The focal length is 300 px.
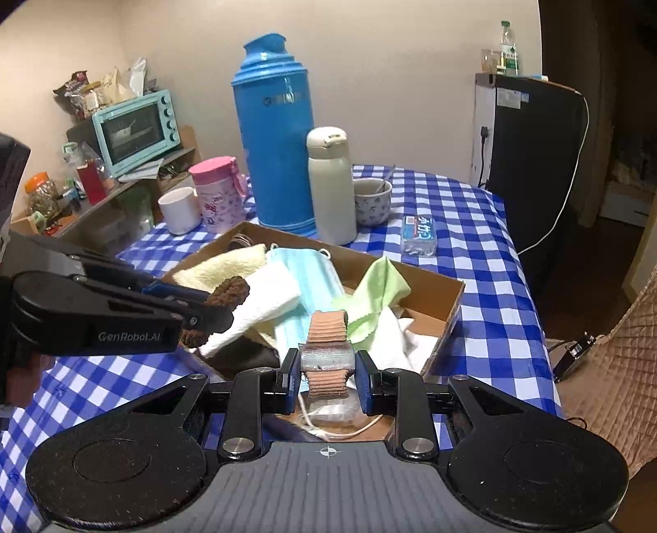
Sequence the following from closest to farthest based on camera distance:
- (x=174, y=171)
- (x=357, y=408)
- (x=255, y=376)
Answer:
1. (x=255, y=376)
2. (x=357, y=408)
3. (x=174, y=171)

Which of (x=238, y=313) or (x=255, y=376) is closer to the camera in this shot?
(x=255, y=376)

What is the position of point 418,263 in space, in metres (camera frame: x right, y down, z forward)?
(0.134, -0.030, 0.444)

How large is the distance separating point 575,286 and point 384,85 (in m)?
1.534

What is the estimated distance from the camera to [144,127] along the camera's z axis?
1042mm

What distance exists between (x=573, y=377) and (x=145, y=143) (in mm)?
1722

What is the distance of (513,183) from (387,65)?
60.9cm

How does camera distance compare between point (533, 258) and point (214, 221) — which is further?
point (533, 258)

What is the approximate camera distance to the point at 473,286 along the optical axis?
394mm

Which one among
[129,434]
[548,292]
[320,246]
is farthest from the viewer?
[548,292]

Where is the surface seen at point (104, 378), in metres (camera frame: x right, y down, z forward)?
(-0.301, 0.128, 0.318)

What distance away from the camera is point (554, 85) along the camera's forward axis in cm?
53.6

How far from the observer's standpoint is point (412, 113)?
3.222ft

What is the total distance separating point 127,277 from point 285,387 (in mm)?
145

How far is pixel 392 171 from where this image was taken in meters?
0.757

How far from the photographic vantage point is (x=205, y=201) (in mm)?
548

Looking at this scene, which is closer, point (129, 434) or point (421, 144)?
point (129, 434)

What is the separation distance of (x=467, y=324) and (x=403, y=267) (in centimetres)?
10.7

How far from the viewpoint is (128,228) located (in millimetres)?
1135

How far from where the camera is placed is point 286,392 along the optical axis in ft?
0.309

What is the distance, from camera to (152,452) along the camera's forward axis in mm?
49

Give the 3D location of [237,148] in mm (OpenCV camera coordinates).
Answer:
(-410, -614, 1255)

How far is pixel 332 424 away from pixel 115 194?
1.098m
